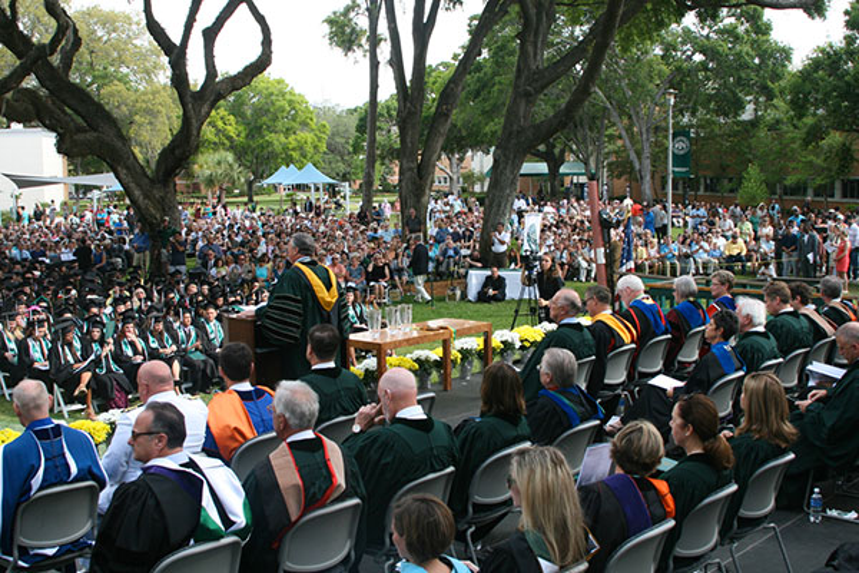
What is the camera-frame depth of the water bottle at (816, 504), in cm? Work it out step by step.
Edges: (815, 487), (815, 523)
Actual span across the line of sight ≈ 27.1 cm
Span in the image = 523 − 487 = 36 px
Focal length ≈ 840 px
Distance from the camera = focal length × actual span ÷ span in the image = 840 × 27.1 ÷ 36 = 632.3 cm
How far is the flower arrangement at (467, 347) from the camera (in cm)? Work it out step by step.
Edges: (453, 347), (482, 347)
Actual span across the line of sight ≈ 36.8 cm
Span in the image = 482 − 453 = 29 px
Distance from the camera = focal length × actual span ÷ span in the image = 840 × 36.8 ÷ 29 = 1065.9 cm
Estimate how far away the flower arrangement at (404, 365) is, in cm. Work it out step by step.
Edges: (386, 361), (418, 366)
Actual span across the line of sight ≈ 38.0 cm
Span in the image = √((418 − 386)² + (366 − 361)²) = 32 px
Distance from the camera = focal length × actual span ÷ span in the image = 840 × 38.0 ÷ 32 = 997.5 cm
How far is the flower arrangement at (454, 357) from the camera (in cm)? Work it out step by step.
Edges: (431, 352), (462, 357)
Actual span across the line of sight ≈ 40.0 cm
Span in the image = √((462 − 431)² + (357 − 352)²) = 31 px
Distance from the camera = focal length × actual span ÷ span in the image = 840 × 40.0 ÷ 31 = 1083.9 cm
